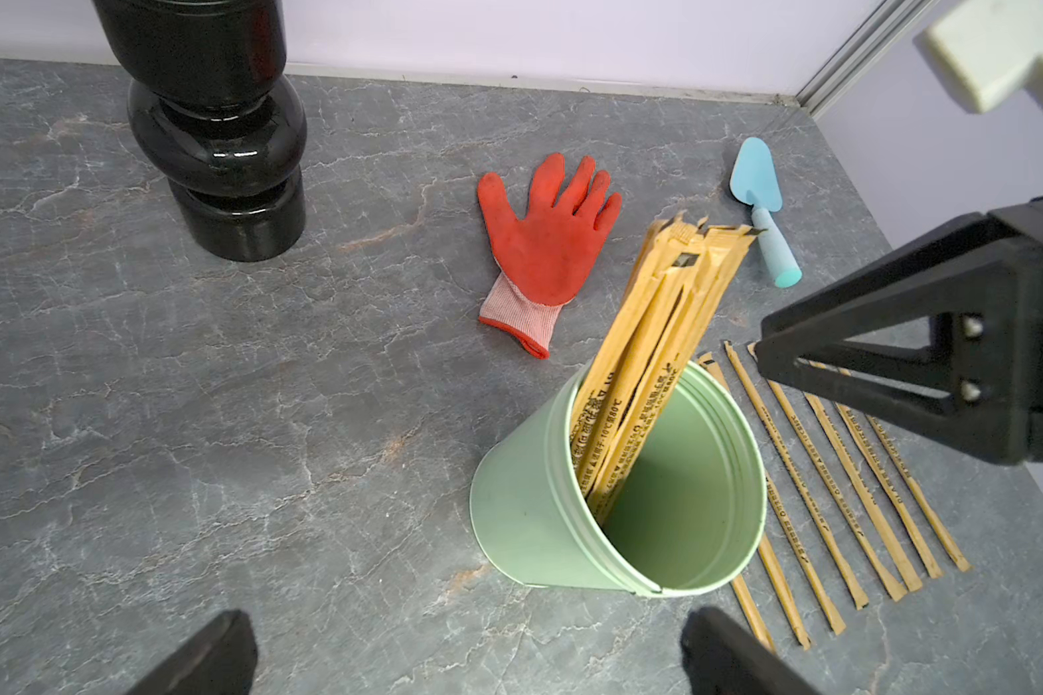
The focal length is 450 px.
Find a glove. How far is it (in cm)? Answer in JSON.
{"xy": [545, 247], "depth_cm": 42.0}
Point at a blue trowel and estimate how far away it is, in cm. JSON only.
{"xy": [753, 181], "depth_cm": 53.5}
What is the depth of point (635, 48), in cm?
54.9
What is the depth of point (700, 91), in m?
0.612
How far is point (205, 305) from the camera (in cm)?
33.6
